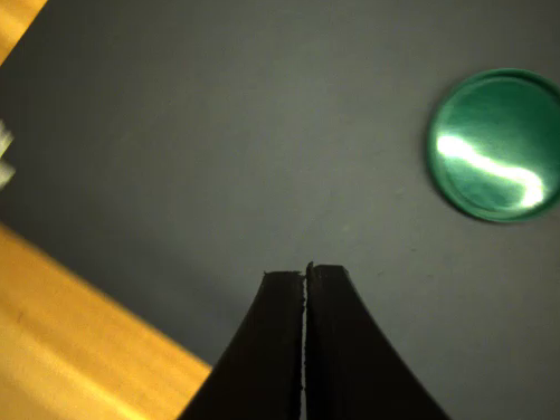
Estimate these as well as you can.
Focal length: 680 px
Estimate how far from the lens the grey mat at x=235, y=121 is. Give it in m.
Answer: 0.340
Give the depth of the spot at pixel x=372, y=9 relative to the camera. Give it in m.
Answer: 0.344
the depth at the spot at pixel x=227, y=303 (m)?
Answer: 0.327
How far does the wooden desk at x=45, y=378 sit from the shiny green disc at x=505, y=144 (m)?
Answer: 0.251
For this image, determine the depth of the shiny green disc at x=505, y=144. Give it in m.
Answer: 0.335
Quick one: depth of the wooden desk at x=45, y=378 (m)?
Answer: 0.332
